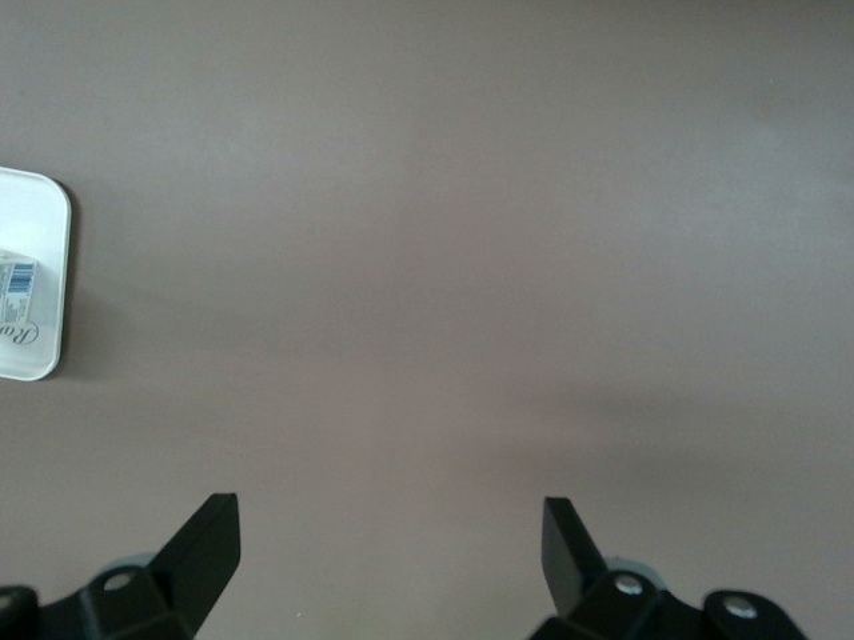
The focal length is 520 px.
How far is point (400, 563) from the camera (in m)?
0.596
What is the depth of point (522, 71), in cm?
51.8
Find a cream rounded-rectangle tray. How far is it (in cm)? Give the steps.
Position in the image: (34, 203)
Edges: (35, 174), (35, 379)
Size in pixels = 379 - 174 = 205 px
Physical size ≈ 21.8 cm
Distance from the camera = focal length * physical size / size in pixels = 520 * 21.8 / 205 = 55.3 cm
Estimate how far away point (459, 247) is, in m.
0.544
